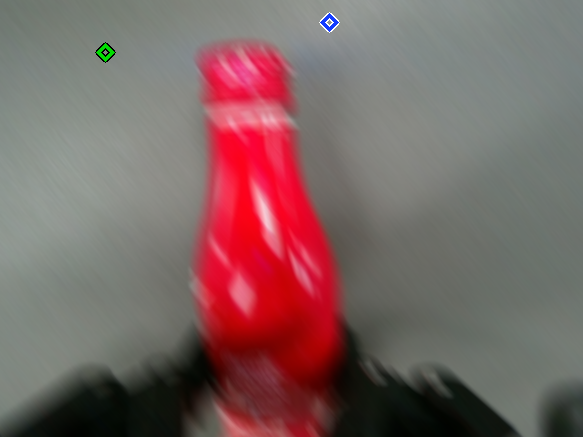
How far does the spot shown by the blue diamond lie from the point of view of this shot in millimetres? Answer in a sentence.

Looking through the camera, the spot shown by the blue diamond is about 128 millimetres away.

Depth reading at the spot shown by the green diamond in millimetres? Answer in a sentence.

Along the camera's viewing axis, the spot shown by the green diamond is 125 millimetres out.

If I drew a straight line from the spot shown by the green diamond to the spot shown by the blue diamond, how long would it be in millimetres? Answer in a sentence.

Measured point to point, the spot shown by the green diamond and the spot shown by the blue diamond are 81 millimetres apart.

